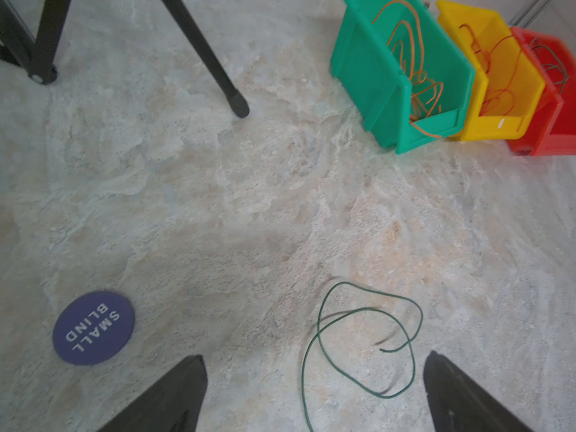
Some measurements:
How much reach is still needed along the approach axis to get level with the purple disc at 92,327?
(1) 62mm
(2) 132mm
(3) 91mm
1

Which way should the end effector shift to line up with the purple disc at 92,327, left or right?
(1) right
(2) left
2

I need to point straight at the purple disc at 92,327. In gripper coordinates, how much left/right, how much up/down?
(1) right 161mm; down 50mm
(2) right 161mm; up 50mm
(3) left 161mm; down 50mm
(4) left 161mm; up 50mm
3

